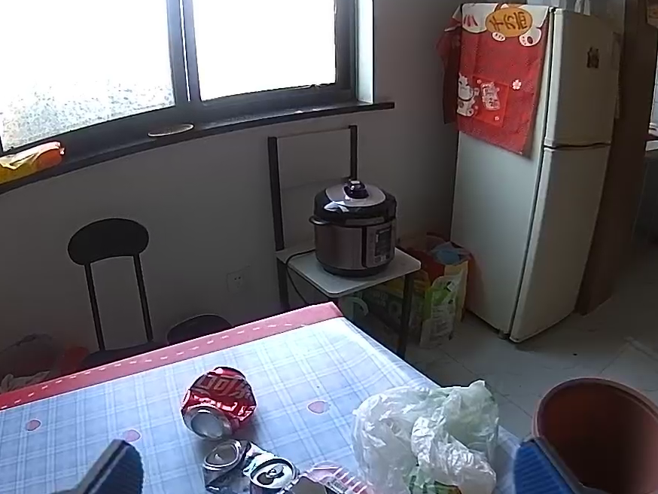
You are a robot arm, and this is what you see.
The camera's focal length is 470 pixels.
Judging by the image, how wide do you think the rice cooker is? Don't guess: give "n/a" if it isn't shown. about 26.6 cm
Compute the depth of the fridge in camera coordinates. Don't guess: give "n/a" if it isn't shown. about 149.2 cm
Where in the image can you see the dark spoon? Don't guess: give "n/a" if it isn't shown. n/a
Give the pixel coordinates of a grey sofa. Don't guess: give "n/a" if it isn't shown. n/a
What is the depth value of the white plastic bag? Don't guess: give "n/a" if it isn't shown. about 46.7 cm
